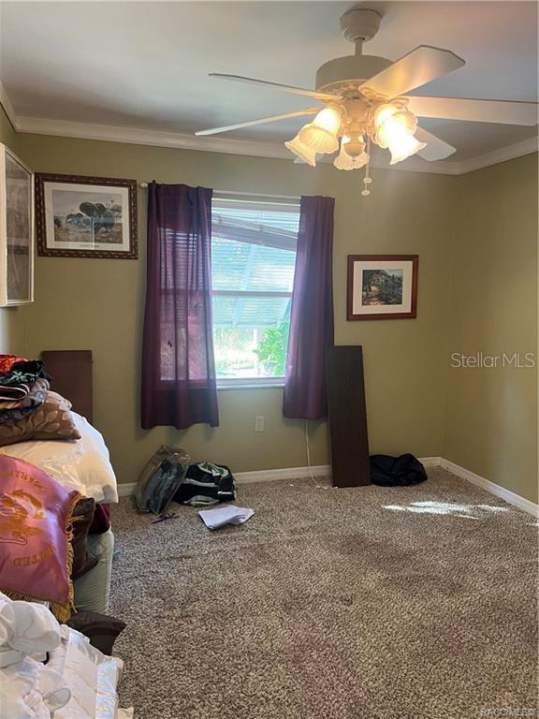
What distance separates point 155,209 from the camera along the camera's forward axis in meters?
3.24

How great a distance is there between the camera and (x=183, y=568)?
2529 mm

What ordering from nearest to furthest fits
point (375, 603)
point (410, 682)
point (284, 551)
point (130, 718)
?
point (130, 718)
point (410, 682)
point (375, 603)
point (284, 551)

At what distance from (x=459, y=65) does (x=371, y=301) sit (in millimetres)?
2484

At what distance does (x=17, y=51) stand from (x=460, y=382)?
3499 mm

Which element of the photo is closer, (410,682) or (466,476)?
(410,682)

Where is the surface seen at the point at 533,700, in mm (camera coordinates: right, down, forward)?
(920, 1187, 1741)

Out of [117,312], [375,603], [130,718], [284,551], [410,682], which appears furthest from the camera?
[117,312]

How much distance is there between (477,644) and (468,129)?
9.12ft

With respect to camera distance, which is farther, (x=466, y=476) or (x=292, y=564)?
(x=466, y=476)

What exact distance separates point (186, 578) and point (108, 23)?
2.42 meters

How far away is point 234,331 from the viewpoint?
12.1ft

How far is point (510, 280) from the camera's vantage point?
11.3 ft

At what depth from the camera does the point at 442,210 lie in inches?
155

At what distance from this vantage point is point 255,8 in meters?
1.79

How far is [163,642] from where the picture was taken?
199cm

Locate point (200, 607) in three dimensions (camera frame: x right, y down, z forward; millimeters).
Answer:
(-305, 1098, 2219)

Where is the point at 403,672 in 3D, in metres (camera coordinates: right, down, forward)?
(0.50, 1.16, 1.86)

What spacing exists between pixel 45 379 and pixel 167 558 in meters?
1.18

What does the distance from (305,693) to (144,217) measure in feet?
9.13

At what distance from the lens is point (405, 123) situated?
174cm

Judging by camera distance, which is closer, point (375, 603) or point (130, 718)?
point (130, 718)

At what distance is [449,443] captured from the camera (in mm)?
4090
